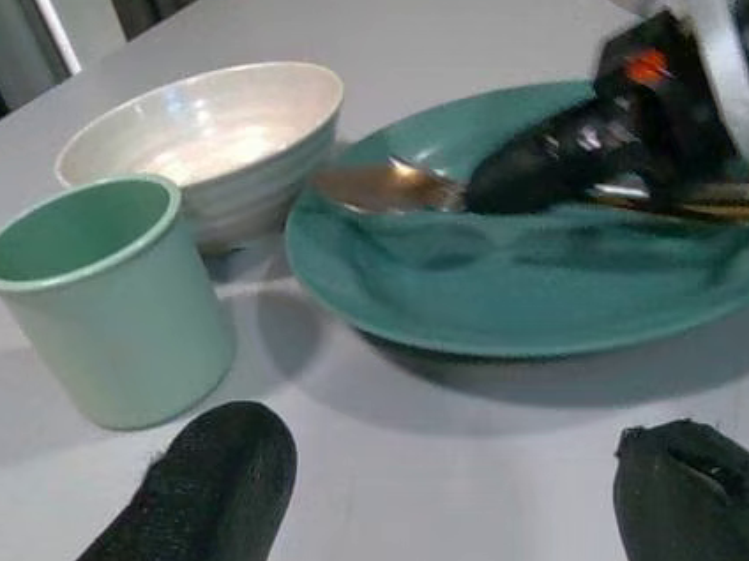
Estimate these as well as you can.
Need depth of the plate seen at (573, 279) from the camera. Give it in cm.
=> 31.1
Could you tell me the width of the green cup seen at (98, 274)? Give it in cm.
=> 7.2
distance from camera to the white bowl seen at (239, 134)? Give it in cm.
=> 44.0
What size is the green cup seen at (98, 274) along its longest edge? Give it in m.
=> 0.108
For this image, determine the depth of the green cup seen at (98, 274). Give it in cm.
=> 25.3
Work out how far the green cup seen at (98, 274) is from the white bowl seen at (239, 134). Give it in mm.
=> 220
